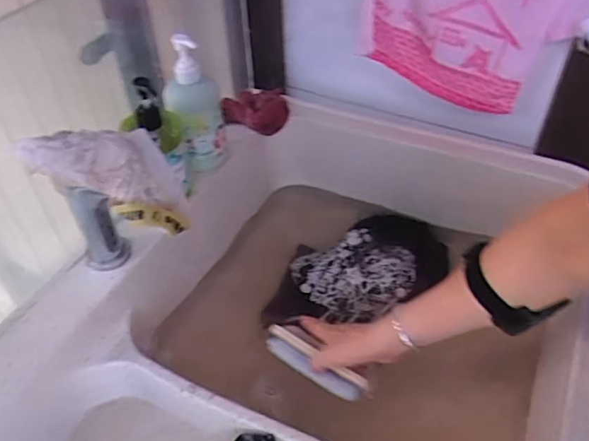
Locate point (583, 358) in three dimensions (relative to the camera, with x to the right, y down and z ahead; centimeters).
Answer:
(28.1, 13.5, 51.9)

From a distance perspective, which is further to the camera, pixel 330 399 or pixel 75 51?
pixel 75 51

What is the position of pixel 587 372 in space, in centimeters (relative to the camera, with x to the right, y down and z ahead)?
(28.2, 14.6, 51.4)

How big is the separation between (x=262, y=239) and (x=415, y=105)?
32.0 centimetres

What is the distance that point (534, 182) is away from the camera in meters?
0.726

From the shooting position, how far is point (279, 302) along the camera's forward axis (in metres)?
0.742

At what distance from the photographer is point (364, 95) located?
879mm

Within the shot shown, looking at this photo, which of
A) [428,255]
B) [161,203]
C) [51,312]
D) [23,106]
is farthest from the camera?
[428,255]

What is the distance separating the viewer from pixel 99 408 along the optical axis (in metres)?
0.624

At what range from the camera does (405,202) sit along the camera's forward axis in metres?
0.836

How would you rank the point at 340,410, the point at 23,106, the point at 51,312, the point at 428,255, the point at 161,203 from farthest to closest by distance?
the point at 428,255 > the point at 23,106 > the point at 340,410 > the point at 51,312 > the point at 161,203

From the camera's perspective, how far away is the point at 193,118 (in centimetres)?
67.7

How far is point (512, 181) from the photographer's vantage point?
73.9 centimetres

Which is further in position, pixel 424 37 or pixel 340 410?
pixel 424 37

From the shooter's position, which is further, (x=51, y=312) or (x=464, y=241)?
(x=464, y=241)

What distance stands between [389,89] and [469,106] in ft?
0.401

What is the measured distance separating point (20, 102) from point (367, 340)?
567mm

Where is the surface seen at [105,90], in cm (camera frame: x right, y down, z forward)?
(-29.6, -20.4, 81.9)

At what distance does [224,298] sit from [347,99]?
39.6 cm

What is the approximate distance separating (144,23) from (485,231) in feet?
2.142

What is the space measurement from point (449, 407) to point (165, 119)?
19.73 inches

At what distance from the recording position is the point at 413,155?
2.551ft

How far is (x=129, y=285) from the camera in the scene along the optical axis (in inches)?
24.98
